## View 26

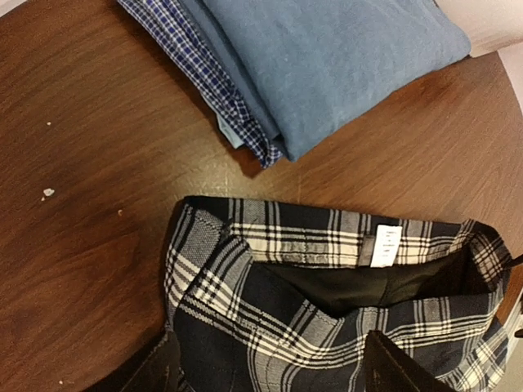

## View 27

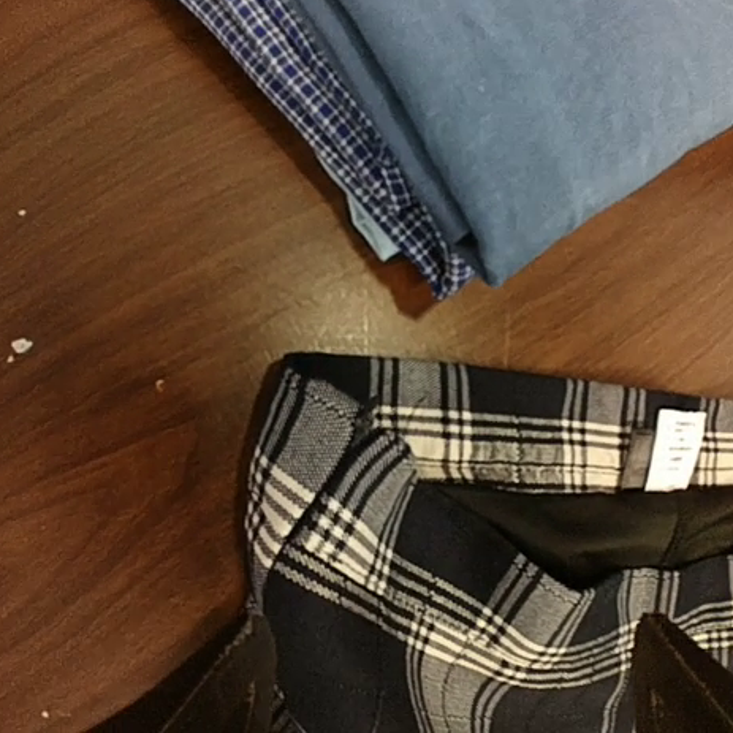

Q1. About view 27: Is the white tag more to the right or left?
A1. right

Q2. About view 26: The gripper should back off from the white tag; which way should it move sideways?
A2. left

